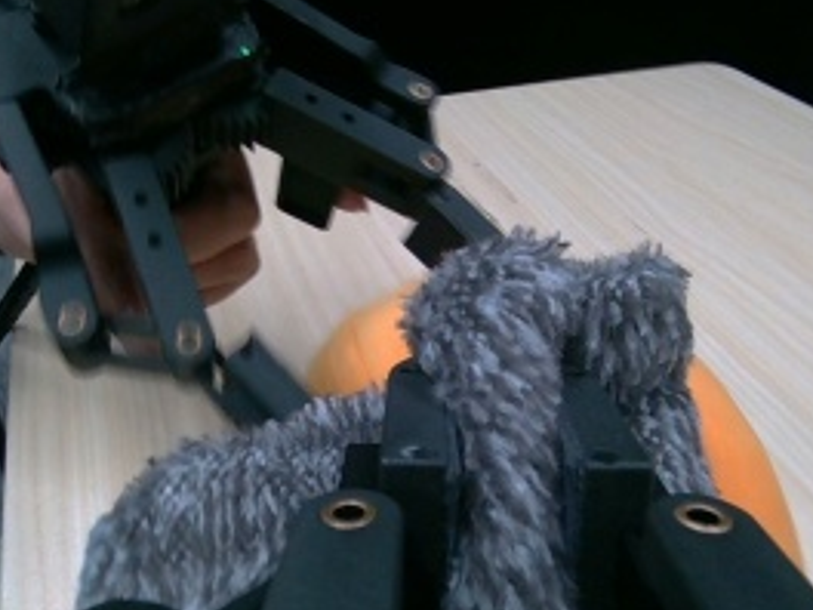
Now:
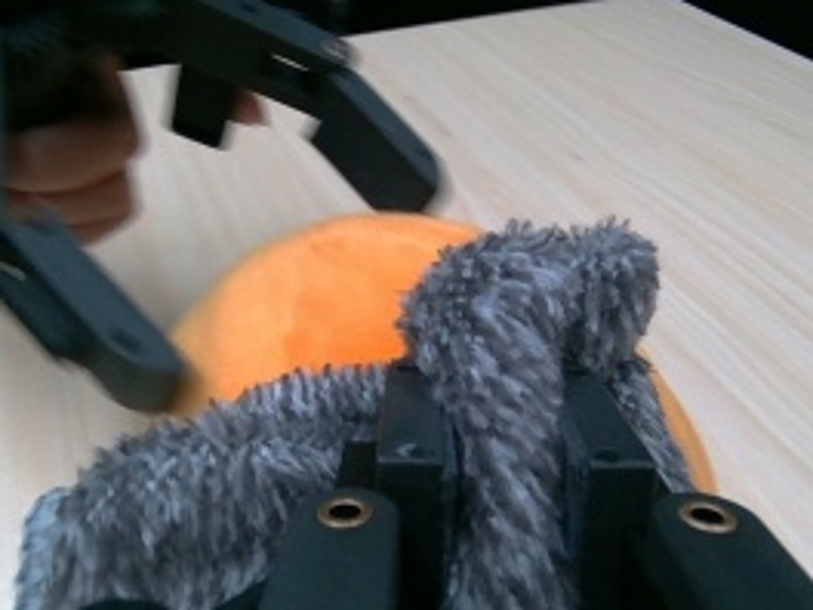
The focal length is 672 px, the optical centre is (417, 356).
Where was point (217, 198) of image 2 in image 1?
[297, 257]
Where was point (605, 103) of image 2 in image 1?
[664, 173]
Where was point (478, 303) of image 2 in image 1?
moved
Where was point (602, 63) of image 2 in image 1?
[660, 132]
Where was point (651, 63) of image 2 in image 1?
[708, 134]
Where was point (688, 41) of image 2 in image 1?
[744, 112]
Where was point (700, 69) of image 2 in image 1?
[757, 141]
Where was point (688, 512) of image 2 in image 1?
on the gripper
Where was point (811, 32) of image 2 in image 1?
out of view
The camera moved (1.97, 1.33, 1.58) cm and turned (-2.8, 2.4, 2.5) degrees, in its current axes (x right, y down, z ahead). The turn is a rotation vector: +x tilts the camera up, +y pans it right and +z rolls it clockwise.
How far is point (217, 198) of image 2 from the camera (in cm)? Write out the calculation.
Same point in image 1: (297, 257)
Lens distortion: small
With the camera's turn undone = (297, 257) rotated by (2.8, -2.4, -2.5) degrees = (262, 228)
Parallax in x = 262 - 217 = 45 px
Pixels from centre = 262 - 417 = -155 px
Depth = (focal length * move right - pixels from centre * move ahead) / parallax = (672 * 1.97 - (-155) * 1.58) / 45 = (1323.84 - (-244.9)) / 45 = 1568.74 / 45 = 34.9 cm
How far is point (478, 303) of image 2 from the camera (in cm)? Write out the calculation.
Same point in image 1: it moved, so can't triangulate
Depth by eye ~ 9.0 cm
